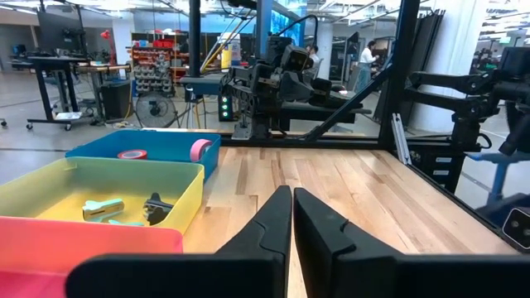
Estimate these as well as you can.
* **the yellow bin seen at [48, 194] left/right of gripper:** left
* **the yellow bin seen at [48, 194] distance along gripper axis (centimetres):** 22.1
* **the pink tape roll seen at [201, 145] forward separation from the fingertips along the gripper's pointing direction (centimetres):** 32.4
* **the pink tape roll seen at [201, 145] lateral side relative to the gripper:** left
